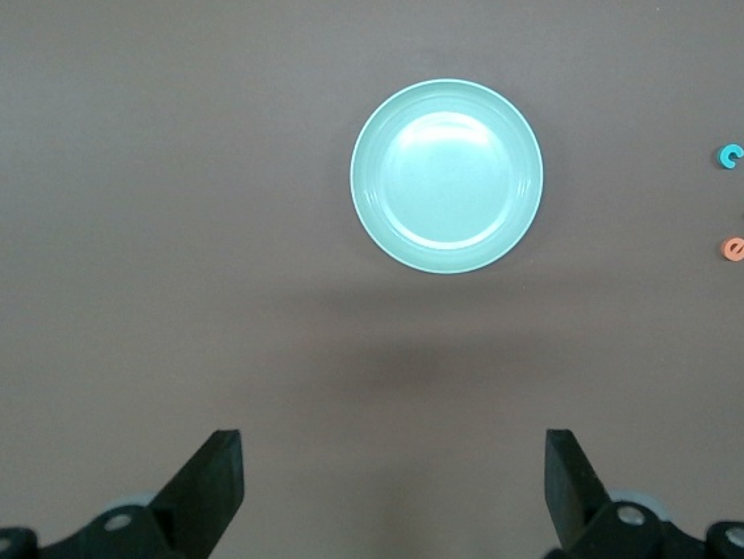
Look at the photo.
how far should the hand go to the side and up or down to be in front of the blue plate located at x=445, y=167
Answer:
Right 2.8 centimetres, up 11.2 centimetres
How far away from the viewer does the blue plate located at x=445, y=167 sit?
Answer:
Around 54.2 centimetres
